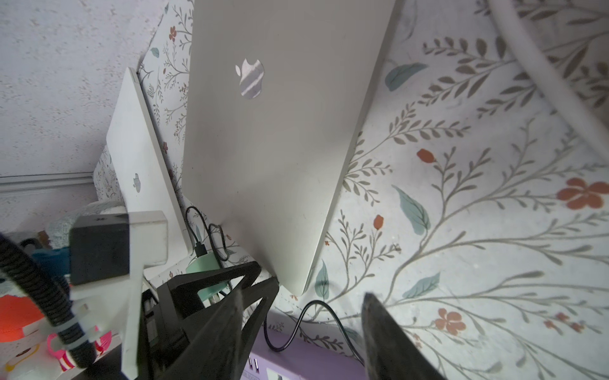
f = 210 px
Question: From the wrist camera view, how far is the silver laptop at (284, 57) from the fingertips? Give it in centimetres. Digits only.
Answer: 16.1

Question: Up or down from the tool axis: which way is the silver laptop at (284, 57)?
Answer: up

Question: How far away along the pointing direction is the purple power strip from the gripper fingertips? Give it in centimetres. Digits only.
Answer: 4.0

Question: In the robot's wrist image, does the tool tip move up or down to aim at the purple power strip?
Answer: down

